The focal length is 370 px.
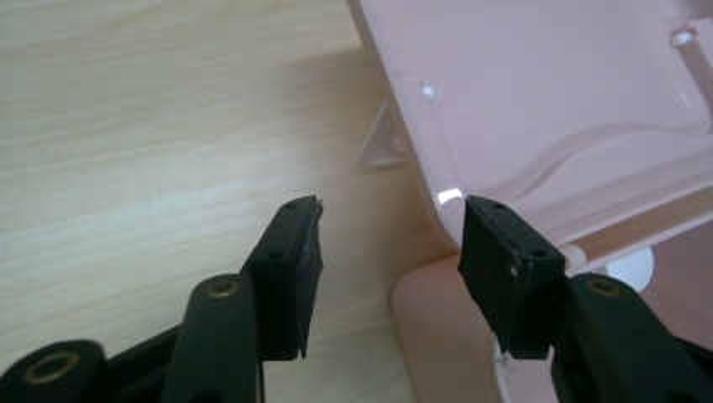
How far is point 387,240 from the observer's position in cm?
25.2

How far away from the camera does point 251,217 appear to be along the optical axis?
229 millimetres

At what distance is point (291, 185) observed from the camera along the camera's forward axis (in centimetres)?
23.7

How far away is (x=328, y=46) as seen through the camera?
252 mm

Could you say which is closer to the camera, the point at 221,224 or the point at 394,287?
the point at 221,224

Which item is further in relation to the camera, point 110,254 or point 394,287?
point 394,287

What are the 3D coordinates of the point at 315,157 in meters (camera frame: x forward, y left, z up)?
(0.243, 0.028, 0.030)

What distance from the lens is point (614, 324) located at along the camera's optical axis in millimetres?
58

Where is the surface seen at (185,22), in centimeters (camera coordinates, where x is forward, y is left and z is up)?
(22.8, 10.8, 11.3)

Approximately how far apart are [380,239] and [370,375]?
90 millimetres

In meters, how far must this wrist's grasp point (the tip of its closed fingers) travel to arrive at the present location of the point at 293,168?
0.138

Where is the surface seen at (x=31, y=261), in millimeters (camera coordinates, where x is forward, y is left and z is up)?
(197, 177, -32)

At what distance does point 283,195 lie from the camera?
235 mm

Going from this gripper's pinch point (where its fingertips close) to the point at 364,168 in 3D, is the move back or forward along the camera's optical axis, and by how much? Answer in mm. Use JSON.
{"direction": "forward", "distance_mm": 138}

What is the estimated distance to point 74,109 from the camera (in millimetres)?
208

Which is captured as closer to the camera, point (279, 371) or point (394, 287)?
point (279, 371)

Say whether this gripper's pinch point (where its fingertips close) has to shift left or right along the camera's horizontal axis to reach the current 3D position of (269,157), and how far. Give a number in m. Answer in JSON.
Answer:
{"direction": "left", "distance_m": 0.065}

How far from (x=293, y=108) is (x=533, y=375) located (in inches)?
10.09

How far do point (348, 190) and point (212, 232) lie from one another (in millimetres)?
90

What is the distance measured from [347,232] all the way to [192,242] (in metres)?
0.096

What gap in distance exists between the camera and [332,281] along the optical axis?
23.9 cm

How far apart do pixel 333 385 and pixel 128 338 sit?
125 mm

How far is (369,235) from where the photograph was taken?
24.8cm

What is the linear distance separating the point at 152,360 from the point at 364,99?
0.221 metres

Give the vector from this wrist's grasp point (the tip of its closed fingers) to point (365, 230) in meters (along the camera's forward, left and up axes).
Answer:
(0.135, 0.003, -0.012)
